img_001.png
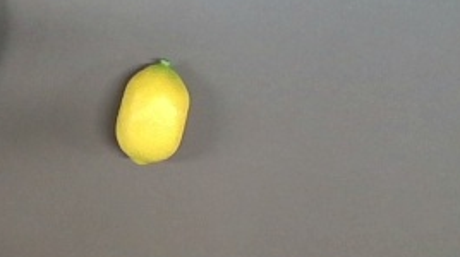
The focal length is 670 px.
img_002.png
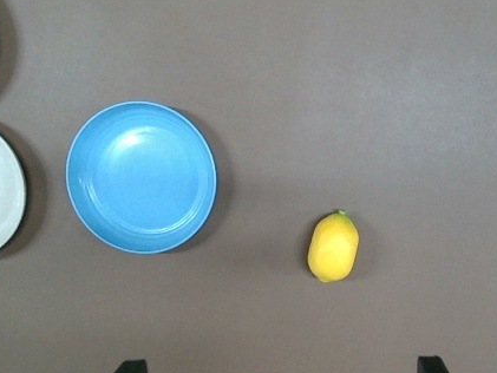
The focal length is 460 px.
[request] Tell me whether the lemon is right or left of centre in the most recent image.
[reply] right
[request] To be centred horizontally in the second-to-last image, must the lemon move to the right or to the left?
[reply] right
